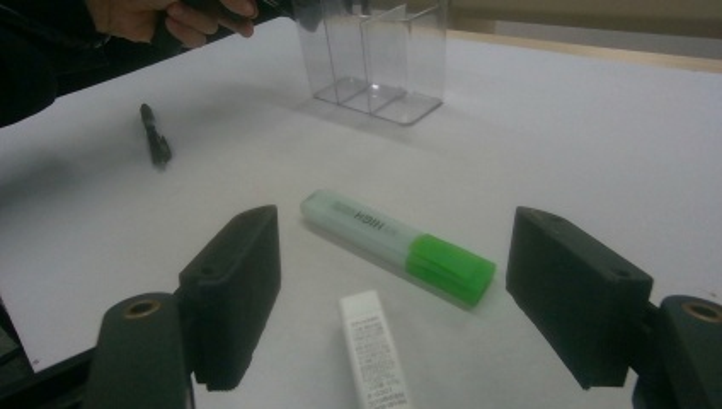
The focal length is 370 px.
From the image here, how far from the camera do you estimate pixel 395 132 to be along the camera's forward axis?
31.2cm

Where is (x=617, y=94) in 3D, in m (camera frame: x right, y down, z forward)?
(0.227, -0.098, 0.323)

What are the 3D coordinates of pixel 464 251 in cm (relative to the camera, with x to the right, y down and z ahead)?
(5.3, 2.3, 18.8)

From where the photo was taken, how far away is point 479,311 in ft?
0.58

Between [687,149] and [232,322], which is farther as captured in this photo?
[687,149]

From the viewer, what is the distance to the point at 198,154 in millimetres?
318

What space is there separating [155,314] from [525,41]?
0.56 metres

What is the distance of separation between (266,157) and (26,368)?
7.60 inches

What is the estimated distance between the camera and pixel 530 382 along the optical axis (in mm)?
151

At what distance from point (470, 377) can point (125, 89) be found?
497 mm

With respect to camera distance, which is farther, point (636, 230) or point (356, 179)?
point (356, 179)

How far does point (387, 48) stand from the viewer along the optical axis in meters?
0.28

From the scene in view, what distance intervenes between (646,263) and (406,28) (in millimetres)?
205

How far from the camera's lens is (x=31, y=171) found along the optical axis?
1.063 ft

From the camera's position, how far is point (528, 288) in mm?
93

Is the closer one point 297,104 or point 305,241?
point 305,241

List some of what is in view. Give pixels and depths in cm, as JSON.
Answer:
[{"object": "white tube", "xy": [372, 350], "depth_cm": 14.5}, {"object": "green highlighter", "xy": [395, 247], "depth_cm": 19.7}]

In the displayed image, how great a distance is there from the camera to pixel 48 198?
0.29 m
